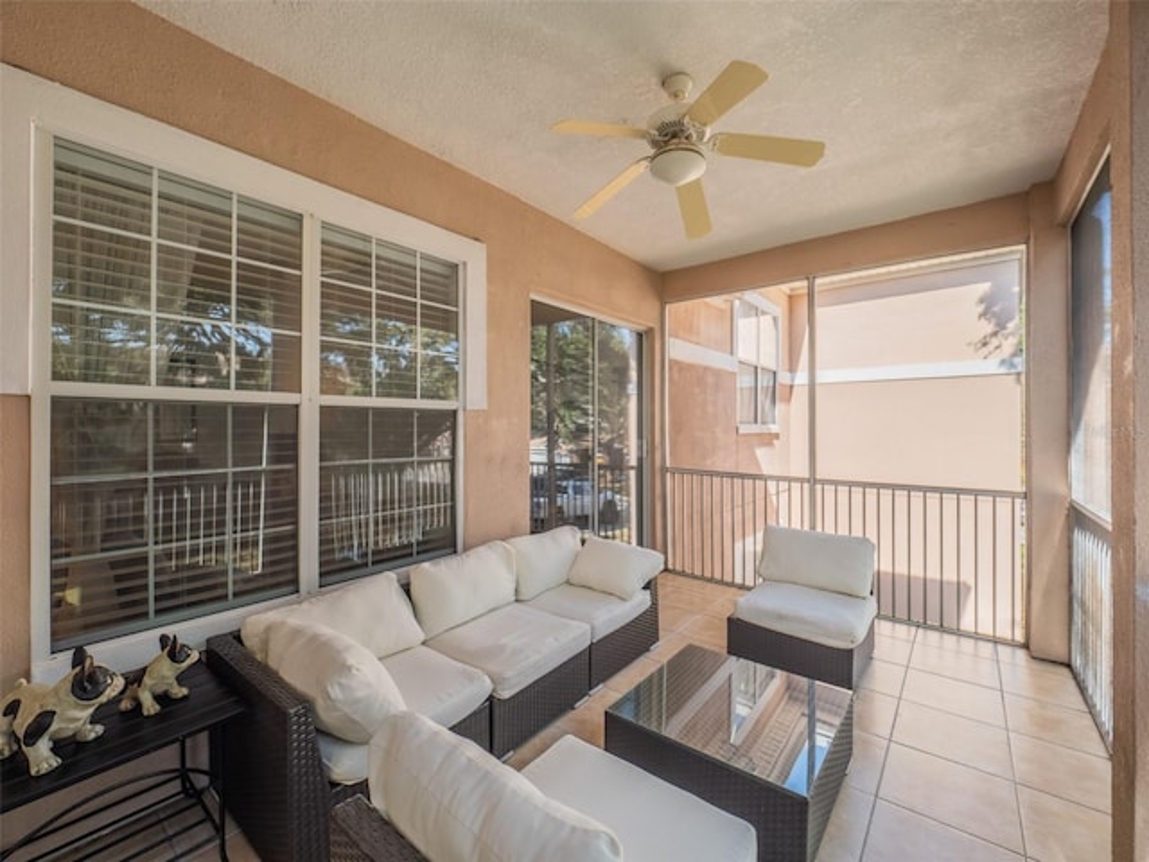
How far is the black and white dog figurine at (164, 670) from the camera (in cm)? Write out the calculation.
Edges: (174, 634), (123, 712)
Real size: about 31.1 cm
Size in pixels = sqrt((174 - 123)^2 + (712 - 634)^2) = 93 px
Focal length: about 490 px
Distance = focal length * real size / size in pixels = 490 * 31.1 / 93 = 163.9 cm
